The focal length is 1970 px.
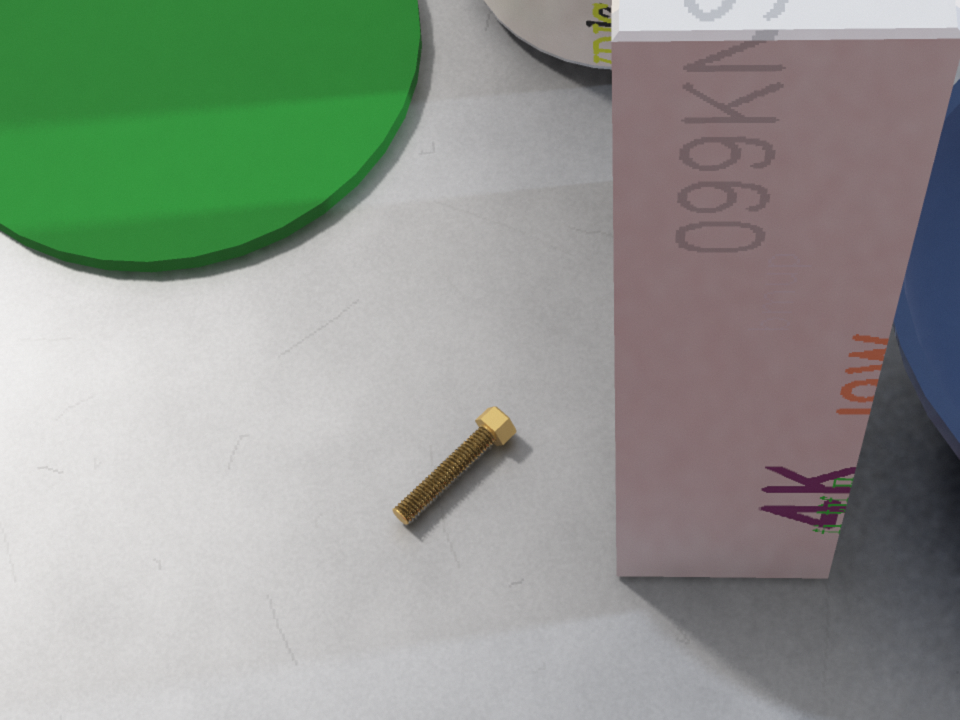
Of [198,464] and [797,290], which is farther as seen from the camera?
[198,464]

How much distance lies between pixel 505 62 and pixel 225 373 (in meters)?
0.09

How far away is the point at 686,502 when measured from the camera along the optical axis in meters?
0.31

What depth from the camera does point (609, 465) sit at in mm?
354

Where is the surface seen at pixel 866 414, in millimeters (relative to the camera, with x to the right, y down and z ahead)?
(56, 8, 283)

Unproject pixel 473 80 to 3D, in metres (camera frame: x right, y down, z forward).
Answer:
(-0.001, -0.056, 0.395)

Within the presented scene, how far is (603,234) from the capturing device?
0.38 m

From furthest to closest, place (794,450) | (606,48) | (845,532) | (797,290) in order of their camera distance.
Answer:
1. (606,48)
2. (845,532)
3. (794,450)
4. (797,290)

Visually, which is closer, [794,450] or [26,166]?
[794,450]

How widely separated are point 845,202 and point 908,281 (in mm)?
103

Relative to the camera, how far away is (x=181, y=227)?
379 millimetres

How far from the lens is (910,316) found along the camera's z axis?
0.32 metres

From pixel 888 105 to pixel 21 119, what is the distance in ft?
0.74

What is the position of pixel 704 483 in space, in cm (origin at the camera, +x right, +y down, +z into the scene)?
(3.5, 1.9, 30.7)

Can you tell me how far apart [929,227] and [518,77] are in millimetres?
94

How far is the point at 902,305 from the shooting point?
31.8 cm

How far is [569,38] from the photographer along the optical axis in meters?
0.38

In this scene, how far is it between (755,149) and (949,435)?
10.3 centimetres

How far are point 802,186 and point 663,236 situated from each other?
2.0 centimetres

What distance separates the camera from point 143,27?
1.318ft

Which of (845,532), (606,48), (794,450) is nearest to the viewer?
(794,450)

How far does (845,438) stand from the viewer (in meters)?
0.29
